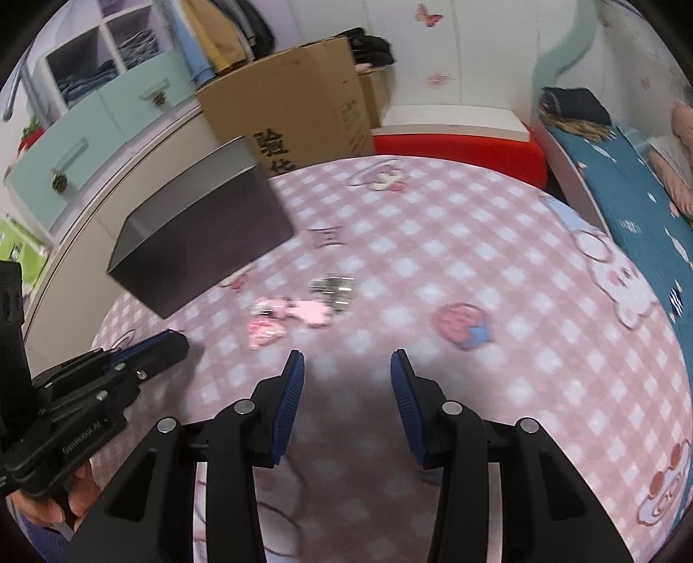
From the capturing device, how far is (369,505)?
3.61 inches

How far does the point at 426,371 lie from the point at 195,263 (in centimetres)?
16.8

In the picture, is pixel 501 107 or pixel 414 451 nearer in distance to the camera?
pixel 414 451

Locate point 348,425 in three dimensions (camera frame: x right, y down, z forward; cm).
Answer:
(0.0, 6.5, 11.7)

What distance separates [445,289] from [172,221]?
174mm

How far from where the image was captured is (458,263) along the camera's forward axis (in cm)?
15.2

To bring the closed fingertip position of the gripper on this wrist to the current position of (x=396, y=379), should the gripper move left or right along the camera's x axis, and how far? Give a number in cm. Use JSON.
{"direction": "right", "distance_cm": 1.9}

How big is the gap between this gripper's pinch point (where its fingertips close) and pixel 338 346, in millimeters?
15

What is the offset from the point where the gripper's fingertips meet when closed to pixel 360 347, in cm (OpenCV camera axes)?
(0.5, -0.6, 0.9)

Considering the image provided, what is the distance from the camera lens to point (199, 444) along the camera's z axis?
0.063 metres

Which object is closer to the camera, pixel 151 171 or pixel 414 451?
pixel 414 451

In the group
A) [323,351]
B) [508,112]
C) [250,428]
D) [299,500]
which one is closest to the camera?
[250,428]

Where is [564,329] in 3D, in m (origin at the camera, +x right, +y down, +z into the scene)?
(0.120, 0.021, 0.111)

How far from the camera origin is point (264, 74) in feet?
1.688

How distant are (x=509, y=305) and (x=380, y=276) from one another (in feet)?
0.258

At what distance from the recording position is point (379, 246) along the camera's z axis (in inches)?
6.84

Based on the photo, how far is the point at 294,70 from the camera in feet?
1.634

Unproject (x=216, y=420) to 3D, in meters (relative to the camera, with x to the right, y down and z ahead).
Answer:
(-0.040, 0.039, 0.068)

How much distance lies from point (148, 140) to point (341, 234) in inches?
35.26

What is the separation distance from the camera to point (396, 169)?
0.219 meters

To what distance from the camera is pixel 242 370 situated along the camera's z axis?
0.480ft

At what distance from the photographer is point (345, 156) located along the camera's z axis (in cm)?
73.6

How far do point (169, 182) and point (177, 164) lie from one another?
650 millimetres

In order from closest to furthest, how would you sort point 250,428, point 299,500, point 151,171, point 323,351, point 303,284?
point 250,428
point 299,500
point 323,351
point 303,284
point 151,171

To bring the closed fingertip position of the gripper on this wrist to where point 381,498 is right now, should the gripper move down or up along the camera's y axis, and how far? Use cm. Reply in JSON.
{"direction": "down", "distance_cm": 5.7}

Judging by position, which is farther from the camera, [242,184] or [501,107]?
[501,107]

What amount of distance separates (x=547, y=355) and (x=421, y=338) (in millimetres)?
71
